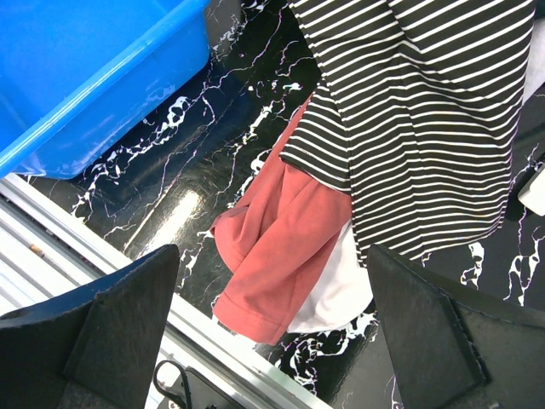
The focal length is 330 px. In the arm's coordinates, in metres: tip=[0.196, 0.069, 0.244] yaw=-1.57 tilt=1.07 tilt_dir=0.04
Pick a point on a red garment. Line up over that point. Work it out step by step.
Red garment: pixel (277, 238)
Spot straight below the gripper: (285, 264)
Error right in the image ≈ -0.008 m
Error up in the image ≈ 0.026 m
Image right, in the arm's axes = (cos(yaw), sin(yaw)) = (cos(-1.57), sin(-1.57)) = (0.001, -1.000)
Image up, in the arm's axes = (-sin(yaw), cos(yaw)) = (1.000, 0.001)
Move = error right × image right + error up × image up = -0.008 × (0.001, -1.000) + 0.026 × (1.000, 0.001) = (0.026, 0.008) m
Goal = tip + move = (0.196, 0.069) + (0.026, 0.008) = (0.222, 0.077) m
Length of the move = √(0.026² + 0.008²) = 0.027 m
Already lined up (within 0.02 m)? 0.027 ≥ 0.02, so no
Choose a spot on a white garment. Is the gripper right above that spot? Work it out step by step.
White garment: pixel (341, 294)
Spot straight below the gripper: (285, 264)
Error right in the image ≈ 0.060 m
Error up in the image ≈ -0.031 m
Image right, in the arm's axes = (cos(yaw), sin(yaw)) = (cos(-1.57), sin(-1.57)) = (0.001, -1.000)
Image up, in the arm's axes = (-sin(yaw), cos(yaw)) = (1.000, 0.001)
Move = error right × image right + error up × image up = 0.060 × (0.001, -1.000) + (-0.031) × (1.000, 0.001) = (-0.031, -0.060) m
Goal = tip + move = (0.196, 0.069) + (-0.031, -0.060) = (0.165, 0.009) m
Length of the move = √((-0.031)² + (-0.060)²) = 0.068 m
Lined up (within 0.02 m)? 0.068 ≥ 0.02, so no
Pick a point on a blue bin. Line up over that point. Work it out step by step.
Blue bin: pixel (89, 66)
Spot straight below the gripper: (285, 264)
Error right in the image ≈ -0.259 m
Error up in the image ≈ 0.261 m
Image right, in the arm's axes = (cos(yaw), sin(yaw)) = (cos(-1.57), sin(-1.57)) = (0.001, -1.000)
Image up, in the arm's axes = (-sin(yaw), cos(yaw)) = (1.000, 0.001)
Move = error right × image right + error up × image up = -0.259 × (0.001, -1.000) + 0.261 × (1.000, 0.001) = (0.261, 0.259) m
Goal = tip + move = (0.196, 0.069) + (0.261, 0.259) = (0.457, 0.328) m
Length of the move = √(0.261² + 0.259²) = 0.368 m
Already lined up (within 0.02 m)? 0.368 ≥ 0.02, so no
